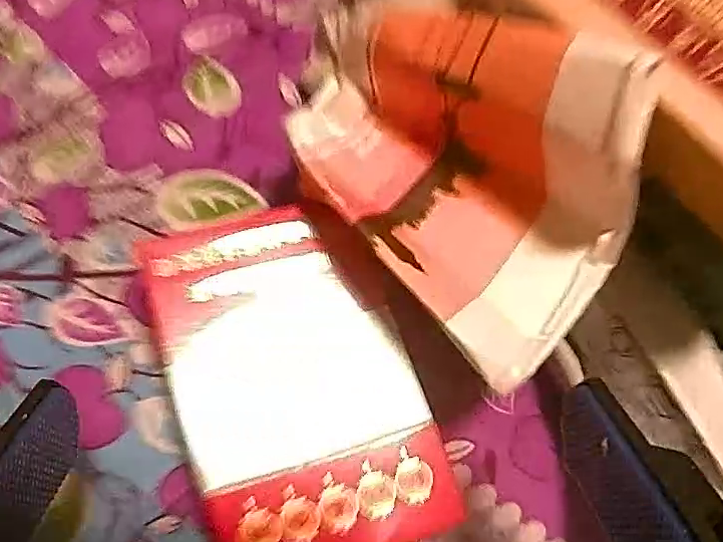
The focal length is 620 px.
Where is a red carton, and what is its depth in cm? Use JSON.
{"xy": [321, 471], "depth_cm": 15.1}
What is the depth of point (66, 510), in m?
0.148
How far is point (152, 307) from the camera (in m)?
0.172
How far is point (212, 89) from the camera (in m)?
0.218
